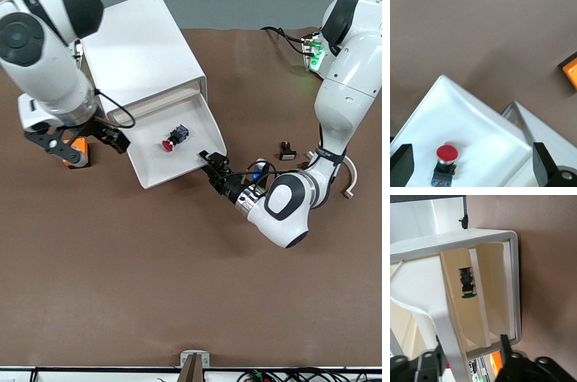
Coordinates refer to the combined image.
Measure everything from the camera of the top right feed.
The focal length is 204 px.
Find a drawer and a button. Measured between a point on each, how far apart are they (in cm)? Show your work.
Drawer: at (453, 114), depth ≈ 36.3 cm
Button: at (446, 155), depth ≈ 34.8 cm
Difference in the image plane ≈ 6.8 cm
Depth difference = 36.3 - 34.8 = 1.5 cm
Distance = √(difference in the image plane² + depth difference²) = √(6.8² + 1.5²) = 7.0 cm
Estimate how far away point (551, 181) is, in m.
0.10
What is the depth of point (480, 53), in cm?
48.5
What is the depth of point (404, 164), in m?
0.13
